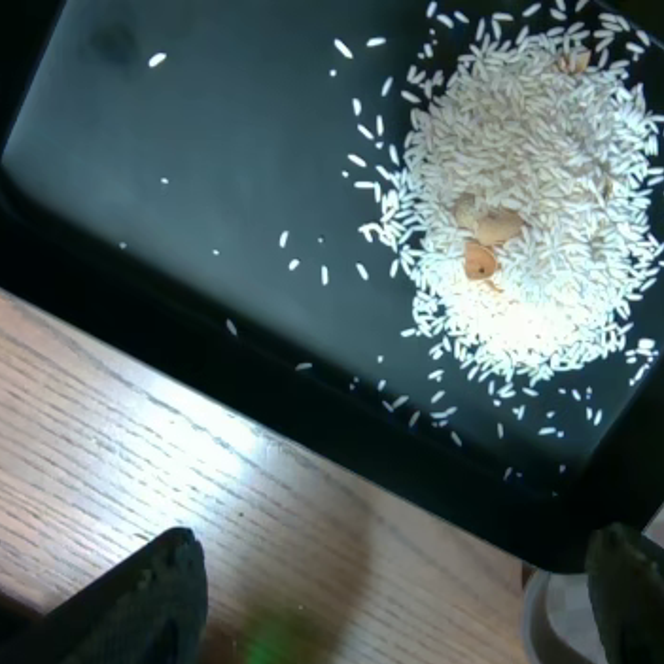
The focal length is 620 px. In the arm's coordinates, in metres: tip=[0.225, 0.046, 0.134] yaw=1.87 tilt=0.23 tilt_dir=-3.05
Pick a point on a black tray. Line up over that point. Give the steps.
Black tray: at (29, 195)
Going straight down, the gripper lands at: (372, 343)
Error right in the image ~ -0.123 m
Error up in the image ~ 0.054 m
Image right, in the arm's axes = (cos(yaw), sin(yaw)) = (cos(1.87), sin(1.87)) = (-0.295, 0.956)
Image up, in the arm's axes = (-sin(yaw), cos(yaw)) = (-0.956, -0.295)
Move = error right * image right + error up * image up = -0.123 * (-0.295, 0.956) + 0.054 * (-0.956, -0.295) = (-0.015, -0.134) m
Target = tip + move = (0.225, 0.046) + (-0.015, -0.134) = (0.210, -0.088) m
Distance to move = sqrt((-0.015)**2 + (-0.134)**2) = 0.135 m
Lined up before the move (within 0.02 m)? 0.135 >= 0.02, so no
